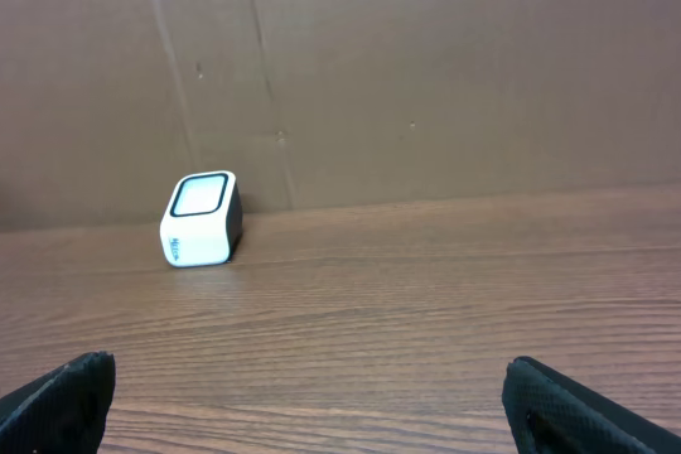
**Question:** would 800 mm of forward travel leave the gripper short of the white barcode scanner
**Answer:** nope

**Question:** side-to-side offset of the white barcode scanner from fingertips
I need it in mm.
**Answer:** left: 139 mm

